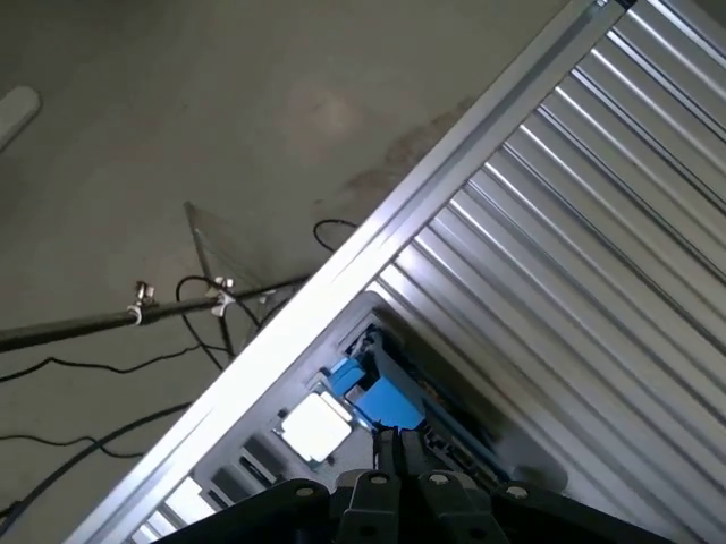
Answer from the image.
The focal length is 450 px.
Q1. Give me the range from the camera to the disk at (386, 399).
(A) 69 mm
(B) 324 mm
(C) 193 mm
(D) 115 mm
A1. C

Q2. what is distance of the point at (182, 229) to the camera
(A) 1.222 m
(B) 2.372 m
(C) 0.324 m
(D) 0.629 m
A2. A

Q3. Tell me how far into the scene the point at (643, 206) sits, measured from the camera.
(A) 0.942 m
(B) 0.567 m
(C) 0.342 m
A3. C

